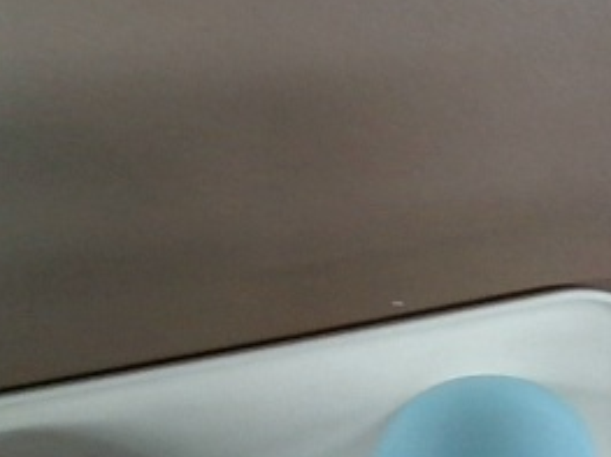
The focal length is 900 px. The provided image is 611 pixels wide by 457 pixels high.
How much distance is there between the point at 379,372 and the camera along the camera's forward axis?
0.282 meters

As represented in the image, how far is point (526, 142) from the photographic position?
264 mm

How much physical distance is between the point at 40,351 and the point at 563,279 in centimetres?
16.3

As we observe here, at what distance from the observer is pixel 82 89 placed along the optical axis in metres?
0.274

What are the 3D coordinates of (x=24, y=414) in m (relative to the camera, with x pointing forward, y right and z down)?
(0.296, -0.086, 0.059)

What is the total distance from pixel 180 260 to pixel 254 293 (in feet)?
0.079

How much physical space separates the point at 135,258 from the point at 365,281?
0.226 feet

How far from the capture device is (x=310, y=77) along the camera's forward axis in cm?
26.7

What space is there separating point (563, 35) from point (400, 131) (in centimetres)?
5.4

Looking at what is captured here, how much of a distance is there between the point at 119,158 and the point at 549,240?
0.424ft

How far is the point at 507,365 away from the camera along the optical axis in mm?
278

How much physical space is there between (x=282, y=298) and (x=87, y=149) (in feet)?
0.230

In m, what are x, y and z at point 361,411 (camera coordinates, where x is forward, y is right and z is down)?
(0.286, 0.018, 0.059)

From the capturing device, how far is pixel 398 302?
0.279m

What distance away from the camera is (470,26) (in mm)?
259

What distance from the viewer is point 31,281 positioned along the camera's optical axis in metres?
0.288

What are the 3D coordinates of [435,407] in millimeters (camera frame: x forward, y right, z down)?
(271, 40, 55)

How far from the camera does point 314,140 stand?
0.271 metres
